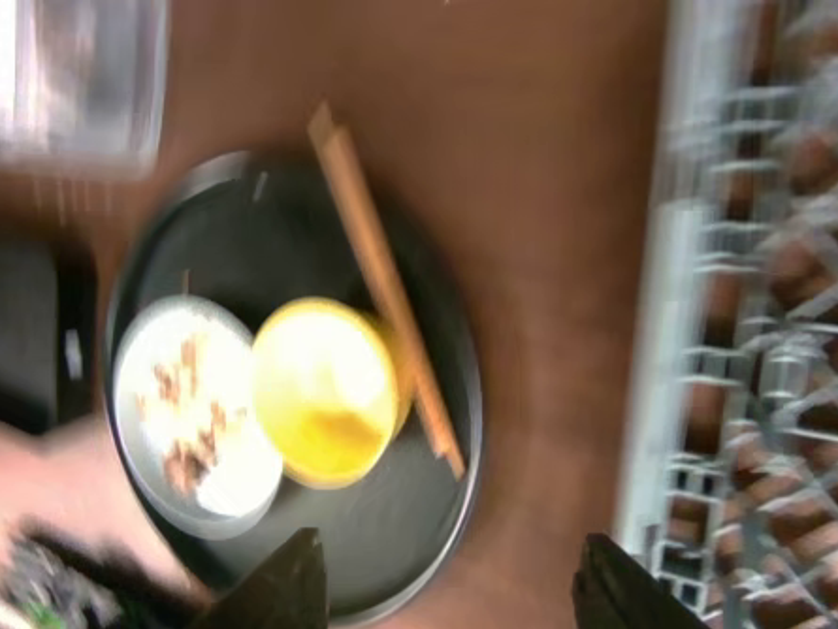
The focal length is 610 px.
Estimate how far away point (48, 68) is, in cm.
49.1
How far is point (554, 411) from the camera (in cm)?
39.0
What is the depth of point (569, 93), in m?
0.364
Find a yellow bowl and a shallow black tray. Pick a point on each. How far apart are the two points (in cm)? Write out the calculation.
Yellow bowl: at (332, 387), depth ≈ 45.4 cm
Shallow black tray: at (249, 232), depth ≈ 47.4 cm
Difference in the image plane ≈ 13.6 cm
Depth difference = 47.4 − 45.4 = 2.0 cm
Total distance = √(difference in the image plane² + depth difference²) = √(13.6² + 2.0²) = 13.7 cm
